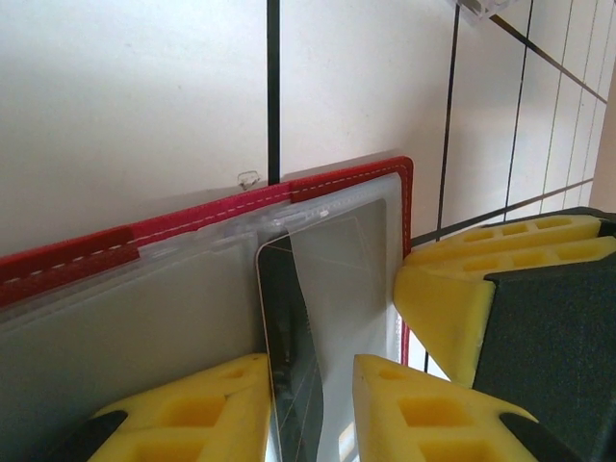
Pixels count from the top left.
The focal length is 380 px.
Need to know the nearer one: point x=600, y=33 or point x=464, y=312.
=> Point x=464, y=312.
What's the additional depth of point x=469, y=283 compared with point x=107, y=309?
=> 3.3cm behind.
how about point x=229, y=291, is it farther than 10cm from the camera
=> no
